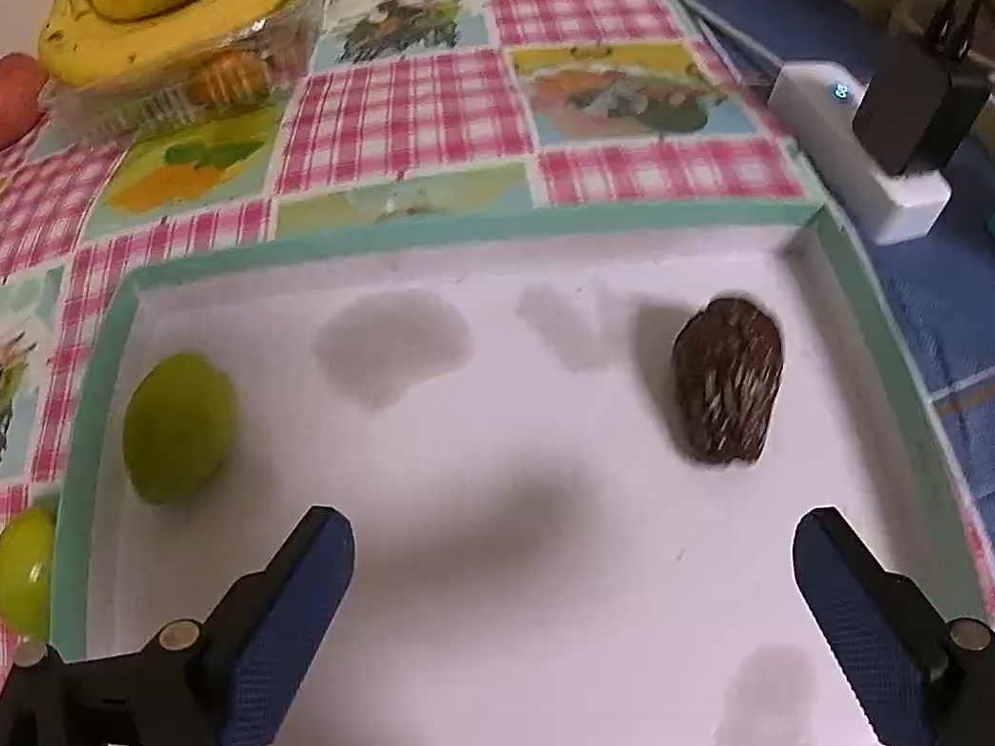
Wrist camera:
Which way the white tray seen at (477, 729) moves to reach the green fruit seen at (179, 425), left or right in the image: left.
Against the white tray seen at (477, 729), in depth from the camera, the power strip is farther.
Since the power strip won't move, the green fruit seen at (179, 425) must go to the right in the image to meet it.
